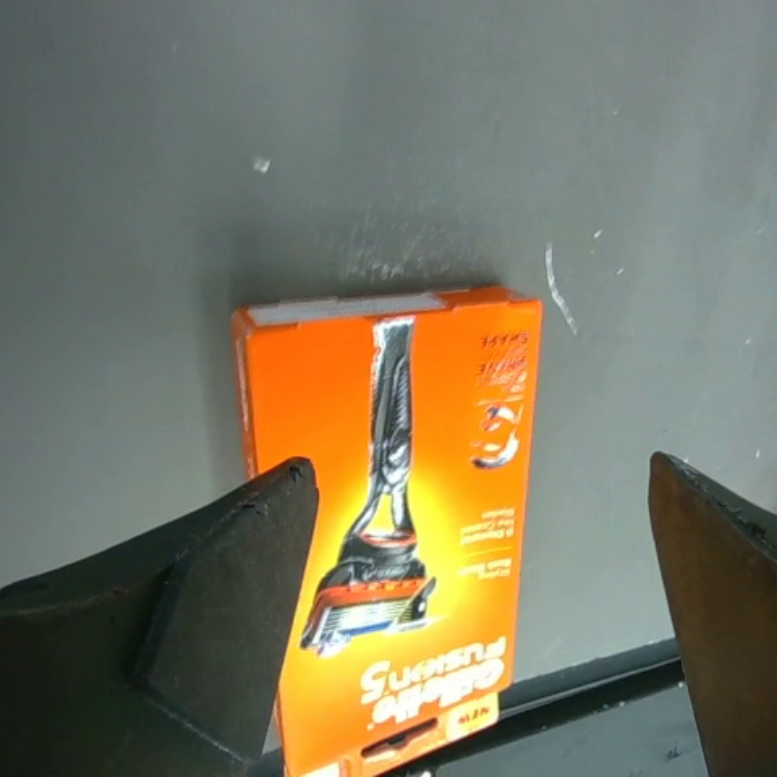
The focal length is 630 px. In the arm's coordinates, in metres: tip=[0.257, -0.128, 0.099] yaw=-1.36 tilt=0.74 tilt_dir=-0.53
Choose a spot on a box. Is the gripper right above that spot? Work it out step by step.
Box: pixel (405, 395)
Where the gripper would land: (378, 393)
Offset right in the image ≈ 0.009 m
Offset up in the image ≈ -0.003 m
Image right, in the arm's axes = (cos(yaw), sin(yaw)) = (cos(-1.36), sin(-1.36)) = (0.209, -0.978)
Image up, in the arm's axes = (-sin(yaw), cos(yaw)) = (0.978, 0.209)
Move = offset right × image right + offset up × image up = 0.009 × (0.209, -0.978) + (-0.003) × (0.978, 0.209) = (-0.001, -0.009) m
Target = tip + move = (0.257, -0.128) + (-0.001, -0.009) = (0.256, -0.137) m
Length of the move = √((-0.001)² + (-0.009)²) = 0.009 m
Lined up (within 0.02 m)? 0.009 < 0.02, so yes
